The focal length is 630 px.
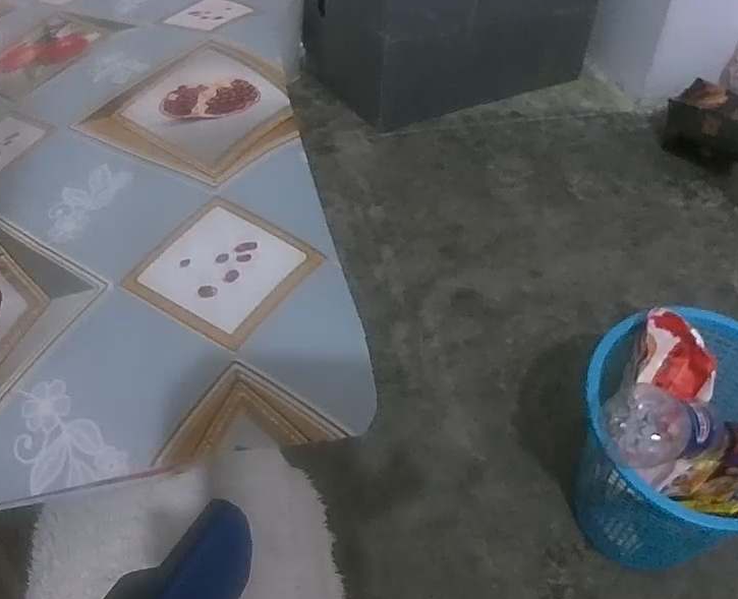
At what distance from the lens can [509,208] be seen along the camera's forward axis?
1.013 metres

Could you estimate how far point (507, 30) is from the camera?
3.709ft

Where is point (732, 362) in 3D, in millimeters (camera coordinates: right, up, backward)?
(377, -64, -572)

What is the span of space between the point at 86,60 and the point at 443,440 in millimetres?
557

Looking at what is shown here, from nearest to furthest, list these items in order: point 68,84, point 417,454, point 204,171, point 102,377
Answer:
point 102,377
point 204,171
point 68,84
point 417,454

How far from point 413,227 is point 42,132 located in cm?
69.3

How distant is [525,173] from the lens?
3.543 ft

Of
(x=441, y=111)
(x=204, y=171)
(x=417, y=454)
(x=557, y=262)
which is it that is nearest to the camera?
(x=204, y=171)

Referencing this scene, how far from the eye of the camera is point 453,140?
1.145 m

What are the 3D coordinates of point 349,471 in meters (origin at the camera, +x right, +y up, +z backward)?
(-0.026, -0.195, -0.700)

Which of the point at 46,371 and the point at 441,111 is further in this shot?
the point at 441,111

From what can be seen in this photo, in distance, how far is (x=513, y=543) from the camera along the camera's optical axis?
63.4 centimetres

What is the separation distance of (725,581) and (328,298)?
0.616 metres

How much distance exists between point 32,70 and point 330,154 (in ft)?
2.420

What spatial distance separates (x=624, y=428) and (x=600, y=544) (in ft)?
0.593

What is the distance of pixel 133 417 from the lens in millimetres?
209

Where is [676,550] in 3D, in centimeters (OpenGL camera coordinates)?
(29.6, -25.1, -52.9)

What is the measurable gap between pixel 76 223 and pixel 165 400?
0.123m

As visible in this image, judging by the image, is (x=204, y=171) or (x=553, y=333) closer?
(x=204, y=171)

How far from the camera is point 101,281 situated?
255 millimetres

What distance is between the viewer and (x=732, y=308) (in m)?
0.860

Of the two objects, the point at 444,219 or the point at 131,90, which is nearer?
the point at 131,90

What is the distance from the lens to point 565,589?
0.593 metres
